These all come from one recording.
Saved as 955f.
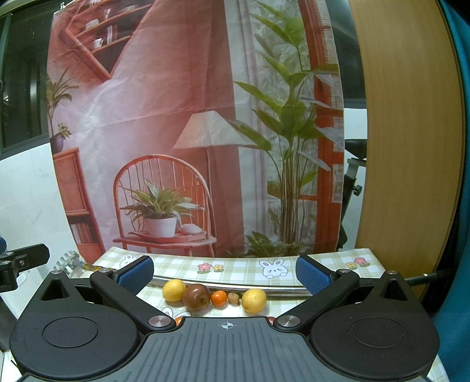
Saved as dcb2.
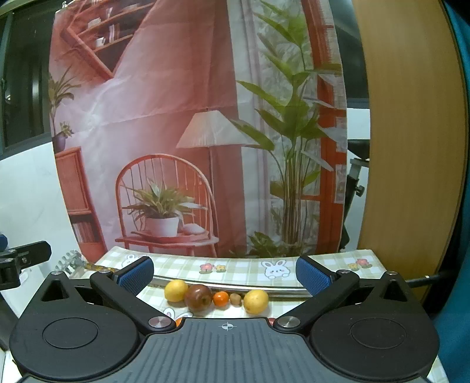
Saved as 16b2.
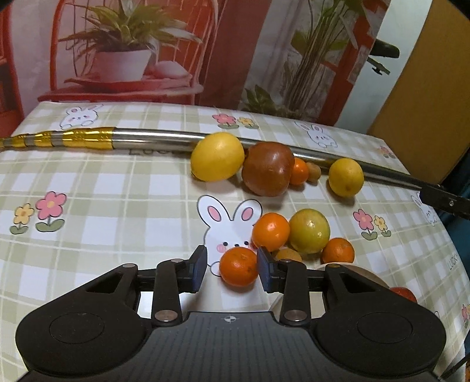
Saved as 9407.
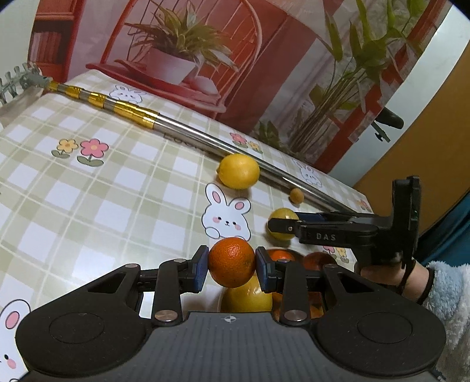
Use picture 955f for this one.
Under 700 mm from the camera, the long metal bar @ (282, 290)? yep
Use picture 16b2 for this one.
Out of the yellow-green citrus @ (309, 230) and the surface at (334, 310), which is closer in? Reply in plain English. I'd say the surface at (334, 310).
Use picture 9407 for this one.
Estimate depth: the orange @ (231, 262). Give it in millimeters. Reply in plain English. About 127 mm from the camera.
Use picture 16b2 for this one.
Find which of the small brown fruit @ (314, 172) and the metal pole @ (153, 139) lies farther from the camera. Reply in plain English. The small brown fruit is further.
